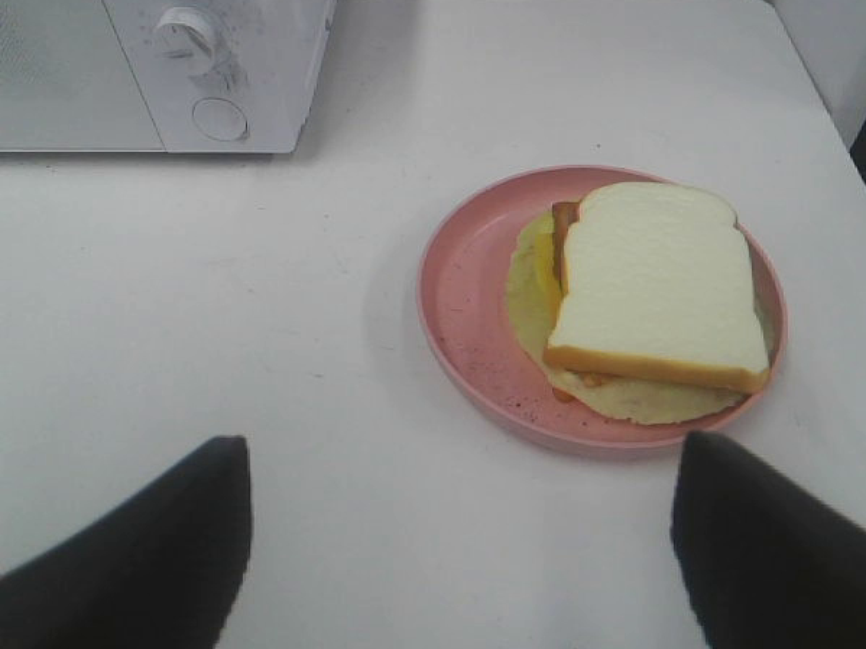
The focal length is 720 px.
### To place the round pink plate at [460, 312] at the square white-bread sandwich at [658, 284], which direction across the image would it travel, left or right?
Right

### Is 70 cm of forward travel enough to carry the fingertips beyond the point where they line up with the round pink plate at [460, 312]?
Yes

